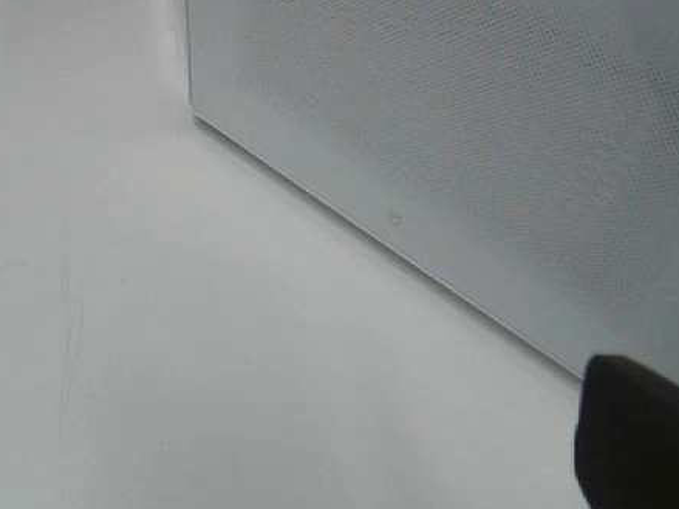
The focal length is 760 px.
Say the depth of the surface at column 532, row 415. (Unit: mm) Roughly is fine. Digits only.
408
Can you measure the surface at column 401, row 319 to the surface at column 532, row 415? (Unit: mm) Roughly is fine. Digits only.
85
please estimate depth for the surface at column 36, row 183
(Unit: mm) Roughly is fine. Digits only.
477
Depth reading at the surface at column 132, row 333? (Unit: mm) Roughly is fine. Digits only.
413
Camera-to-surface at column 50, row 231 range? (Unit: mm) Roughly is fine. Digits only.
453
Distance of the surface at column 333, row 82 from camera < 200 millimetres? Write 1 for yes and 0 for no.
0
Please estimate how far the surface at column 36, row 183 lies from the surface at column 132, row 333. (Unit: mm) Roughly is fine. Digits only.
136
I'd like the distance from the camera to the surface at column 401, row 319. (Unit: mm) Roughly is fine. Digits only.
438
